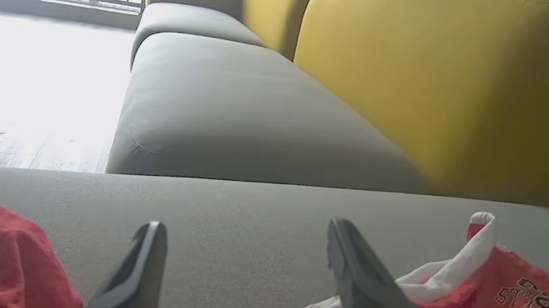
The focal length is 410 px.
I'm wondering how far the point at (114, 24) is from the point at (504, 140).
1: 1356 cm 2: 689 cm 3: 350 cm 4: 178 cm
3

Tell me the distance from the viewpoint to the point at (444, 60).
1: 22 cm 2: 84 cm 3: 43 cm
2

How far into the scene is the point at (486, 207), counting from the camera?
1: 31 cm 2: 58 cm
2

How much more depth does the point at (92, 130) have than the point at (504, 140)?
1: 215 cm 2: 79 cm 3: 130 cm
2

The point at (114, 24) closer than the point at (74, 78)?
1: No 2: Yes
1

